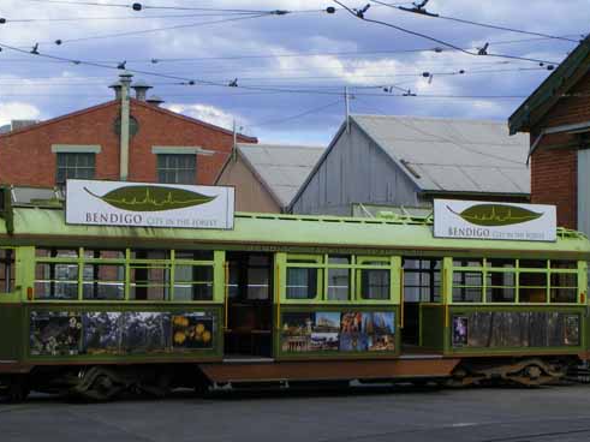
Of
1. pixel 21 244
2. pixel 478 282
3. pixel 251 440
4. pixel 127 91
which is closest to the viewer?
pixel 251 440

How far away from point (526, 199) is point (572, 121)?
314 inches

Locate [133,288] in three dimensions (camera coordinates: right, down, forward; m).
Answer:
(-2.29, 0.96, 18.52)

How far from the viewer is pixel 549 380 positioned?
871 inches

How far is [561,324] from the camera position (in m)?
22.1

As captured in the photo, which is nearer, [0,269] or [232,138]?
[0,269]

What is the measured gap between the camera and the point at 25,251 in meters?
17.7

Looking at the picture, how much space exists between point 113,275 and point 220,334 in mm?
1816

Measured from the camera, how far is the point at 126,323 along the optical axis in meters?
18.3

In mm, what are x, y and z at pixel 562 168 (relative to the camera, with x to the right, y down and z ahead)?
(4994, -974, 24468)

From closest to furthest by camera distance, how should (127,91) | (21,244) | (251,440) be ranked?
(251,440) < (21,244) < (127,91)

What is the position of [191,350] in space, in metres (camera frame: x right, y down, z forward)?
(-1.49, 1.86, 18.77)

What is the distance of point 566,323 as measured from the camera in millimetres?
22180

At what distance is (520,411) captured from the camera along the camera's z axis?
1782 centimetres

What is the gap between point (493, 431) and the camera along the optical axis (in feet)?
49.3

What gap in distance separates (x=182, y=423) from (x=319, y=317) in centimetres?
457

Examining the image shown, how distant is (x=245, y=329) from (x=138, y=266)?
261 cm

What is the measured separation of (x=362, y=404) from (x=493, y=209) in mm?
4833

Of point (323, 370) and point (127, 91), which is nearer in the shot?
point (323, 370)

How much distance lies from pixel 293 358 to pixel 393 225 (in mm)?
2841

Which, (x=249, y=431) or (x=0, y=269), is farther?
(x=0, y=269)

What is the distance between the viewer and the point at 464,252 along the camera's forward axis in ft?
69.8

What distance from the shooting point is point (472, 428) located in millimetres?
15446
